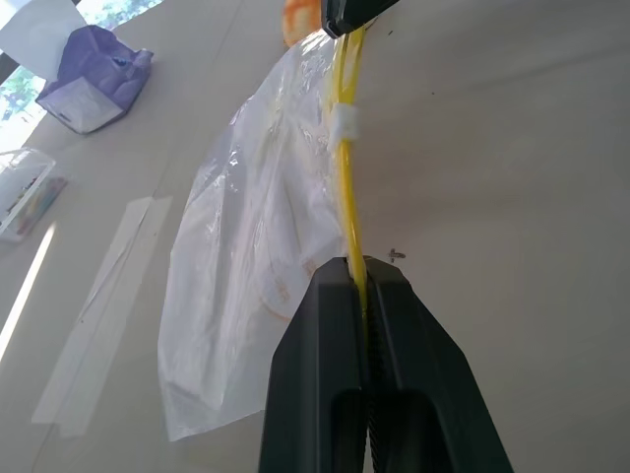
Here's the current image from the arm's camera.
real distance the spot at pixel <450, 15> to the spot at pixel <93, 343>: 12.4 in.
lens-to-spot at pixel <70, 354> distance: 10.0 in.
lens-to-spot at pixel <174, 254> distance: 9.8 in.
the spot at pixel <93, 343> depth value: 9.8 in.
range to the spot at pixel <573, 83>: 7.0 in.
